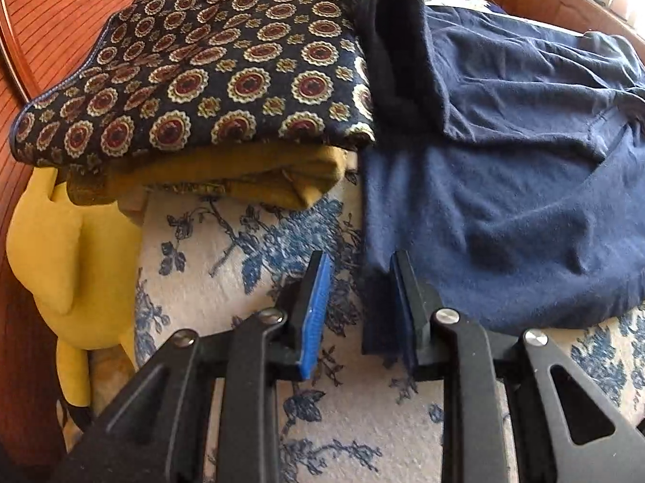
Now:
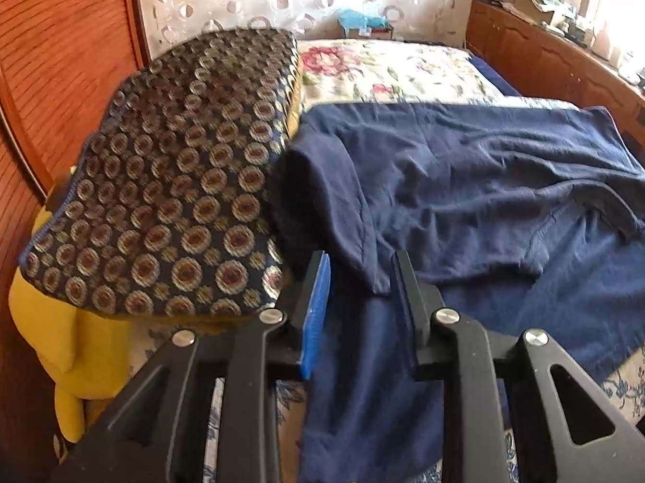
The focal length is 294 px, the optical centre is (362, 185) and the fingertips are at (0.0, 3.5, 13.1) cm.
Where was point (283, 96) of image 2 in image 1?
out of view
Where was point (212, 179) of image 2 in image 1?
[280, 10]
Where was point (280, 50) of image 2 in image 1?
out of view
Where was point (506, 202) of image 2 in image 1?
[561, 90]
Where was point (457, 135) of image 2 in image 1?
[502, 37]
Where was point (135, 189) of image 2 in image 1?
[174, 38]
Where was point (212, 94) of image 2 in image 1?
out of view
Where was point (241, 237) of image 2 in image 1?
[321, 50]
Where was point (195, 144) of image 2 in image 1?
out of view
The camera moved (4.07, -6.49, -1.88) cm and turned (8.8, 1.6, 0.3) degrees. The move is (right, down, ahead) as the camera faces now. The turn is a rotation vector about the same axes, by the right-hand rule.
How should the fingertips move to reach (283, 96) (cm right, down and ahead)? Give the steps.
Same point in image 1: out of view, so can't triangulate
Depth by eye ≈ 21.7 cm
Right of the camera ≈ -6.2 cm
Down from the camera ≈ -7.0 cm
From the fingertips = (right, down, depth) − fingertips = (-6.2, -7.0, 21.7) − (0.0, 3.5, 13.1) = (-6.2, -10.5, 8.6) cm
Would closing now pinch that exact spot? no
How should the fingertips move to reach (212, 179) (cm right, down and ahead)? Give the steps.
Same point in image 1: (280, 10)
Lens distortion: too large to triangulate
Depth by eye ≈ 15.5 cm
Right of the camera ≈ -8.7 cm
Down from the camera ≈ -0.4 cm
From the fingertips = (right, down, depth) − fingertips = (-8.7, -0.4, 15.5) − (0.0, 3.5, 13.1) = (-8.7, -3.9, 2.4) cm
Would closing now pinch that exact spot? no
